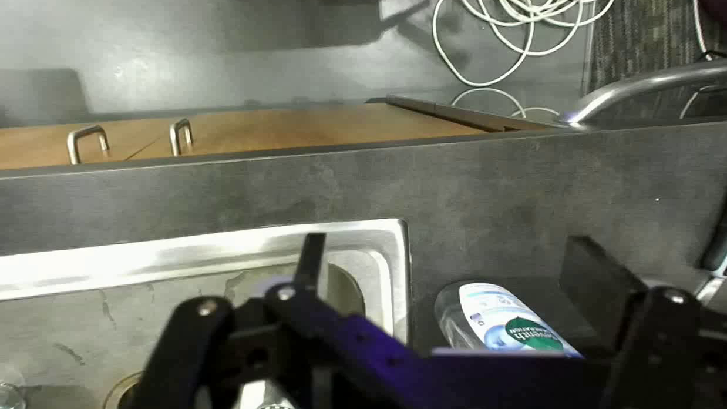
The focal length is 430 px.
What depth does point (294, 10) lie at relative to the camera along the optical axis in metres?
1.120

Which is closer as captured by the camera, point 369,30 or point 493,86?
point 369,30

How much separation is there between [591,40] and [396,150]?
4.101 feet

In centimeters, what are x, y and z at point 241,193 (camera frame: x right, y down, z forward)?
(-9.6, -0.9, 33.9)

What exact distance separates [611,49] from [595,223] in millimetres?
1170

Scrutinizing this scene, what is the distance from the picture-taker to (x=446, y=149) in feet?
1.196

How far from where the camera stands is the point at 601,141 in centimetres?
39.4

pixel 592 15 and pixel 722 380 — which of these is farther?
pixel 592 15

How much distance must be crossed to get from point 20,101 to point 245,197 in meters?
1.050

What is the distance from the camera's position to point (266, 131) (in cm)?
67.2

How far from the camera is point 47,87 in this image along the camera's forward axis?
1.052 m

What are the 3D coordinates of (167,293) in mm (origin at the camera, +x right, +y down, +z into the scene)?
(-220, 100, 485)

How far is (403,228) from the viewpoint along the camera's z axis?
0.376m

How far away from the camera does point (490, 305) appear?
1.180ft

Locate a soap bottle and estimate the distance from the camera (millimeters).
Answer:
(508,321), 335 millimeters

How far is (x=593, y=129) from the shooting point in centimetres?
39.6

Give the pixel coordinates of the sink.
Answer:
(196,251)

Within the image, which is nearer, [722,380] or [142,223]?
[722,380]

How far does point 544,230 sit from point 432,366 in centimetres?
36.2

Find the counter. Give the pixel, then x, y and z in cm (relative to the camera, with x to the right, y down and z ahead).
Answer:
(490, 185), at (11.3, -1.7, 38.3)
